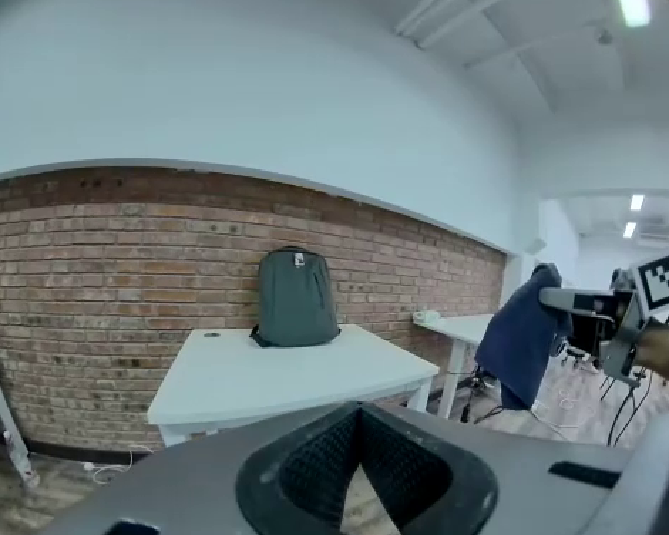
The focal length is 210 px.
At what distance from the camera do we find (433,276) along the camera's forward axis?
4.691ft

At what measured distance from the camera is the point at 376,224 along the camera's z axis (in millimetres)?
1217

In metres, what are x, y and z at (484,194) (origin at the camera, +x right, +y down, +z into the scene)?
(1.200, -0.639, 1.498)

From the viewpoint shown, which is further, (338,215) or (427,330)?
(427,330)

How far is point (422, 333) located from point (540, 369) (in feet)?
4.24

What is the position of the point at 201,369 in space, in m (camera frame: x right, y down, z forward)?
(-0.380, 0.271, 0.511)

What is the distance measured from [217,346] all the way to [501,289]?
8.446 ft

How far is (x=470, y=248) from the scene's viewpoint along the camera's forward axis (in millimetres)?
1627

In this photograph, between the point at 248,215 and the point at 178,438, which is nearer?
the point at 178,438

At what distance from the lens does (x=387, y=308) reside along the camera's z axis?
1262mm

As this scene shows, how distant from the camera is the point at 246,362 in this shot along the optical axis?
59.2 centimetres

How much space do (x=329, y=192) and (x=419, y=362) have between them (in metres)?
0.85

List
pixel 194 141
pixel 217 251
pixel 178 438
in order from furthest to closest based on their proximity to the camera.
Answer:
pixel 217 251 → pixel 194 141 → pixel 178 438

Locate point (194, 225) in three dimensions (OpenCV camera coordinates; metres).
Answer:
(-0.594, -0.191, 0.844)

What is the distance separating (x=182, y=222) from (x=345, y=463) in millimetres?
1029

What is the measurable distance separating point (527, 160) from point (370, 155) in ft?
7.39

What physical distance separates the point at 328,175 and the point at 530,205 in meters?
2.27

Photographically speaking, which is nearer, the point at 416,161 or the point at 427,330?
the point at 416,161

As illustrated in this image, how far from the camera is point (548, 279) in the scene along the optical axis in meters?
0.22

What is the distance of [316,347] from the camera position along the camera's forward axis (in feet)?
2.48

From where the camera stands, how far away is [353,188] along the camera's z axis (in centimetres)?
99.7

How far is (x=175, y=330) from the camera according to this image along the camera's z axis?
2.631 feet

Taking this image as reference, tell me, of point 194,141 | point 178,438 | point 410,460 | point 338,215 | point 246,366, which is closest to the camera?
point 410,460
